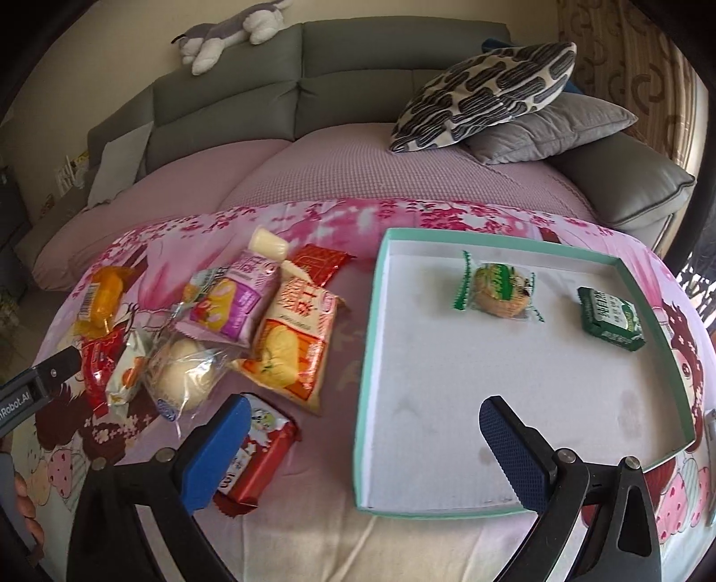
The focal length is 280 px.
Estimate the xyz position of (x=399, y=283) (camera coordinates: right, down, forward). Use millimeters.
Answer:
(33, -29, 242)

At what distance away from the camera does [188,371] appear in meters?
0.154

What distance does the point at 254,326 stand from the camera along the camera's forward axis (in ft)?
0.598

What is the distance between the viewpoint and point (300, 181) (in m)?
0.421

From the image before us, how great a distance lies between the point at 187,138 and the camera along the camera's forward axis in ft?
2.464

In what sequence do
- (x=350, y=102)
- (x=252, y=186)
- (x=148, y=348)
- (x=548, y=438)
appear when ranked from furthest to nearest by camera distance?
(x=350, y=102) → (x=252, y=186) → (x=148, y=348) → (x=548, y=438)

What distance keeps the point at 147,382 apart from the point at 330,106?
0.921 metres

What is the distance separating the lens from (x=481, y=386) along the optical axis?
0.572ft

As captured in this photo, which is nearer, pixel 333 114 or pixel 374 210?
pixel 374 210

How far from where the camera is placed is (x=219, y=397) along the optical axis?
0.183 meters

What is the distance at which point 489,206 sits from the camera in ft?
1.071

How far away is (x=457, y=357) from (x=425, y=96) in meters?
0.504

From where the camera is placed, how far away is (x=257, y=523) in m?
0.125

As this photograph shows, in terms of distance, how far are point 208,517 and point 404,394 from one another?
0.163 meters

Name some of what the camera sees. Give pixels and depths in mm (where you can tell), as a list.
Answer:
- green-edged wrapper (499, 293): 199 mm
- shallow teal-rimmed box (369, 358): 167 mm
- pink cartoon-print cloth (340, 358): 200 mm
- yellow-orange bag (293, 349): 169 mm
- purple packet (240, 305): 179 mm
- clear-wrapped bun (188, 374)

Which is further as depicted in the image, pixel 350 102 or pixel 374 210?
pixel 350 102

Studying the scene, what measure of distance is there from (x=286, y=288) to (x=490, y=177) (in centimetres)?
39.3

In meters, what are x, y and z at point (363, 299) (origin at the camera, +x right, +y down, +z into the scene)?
(0.001, -0.015, 0.237)
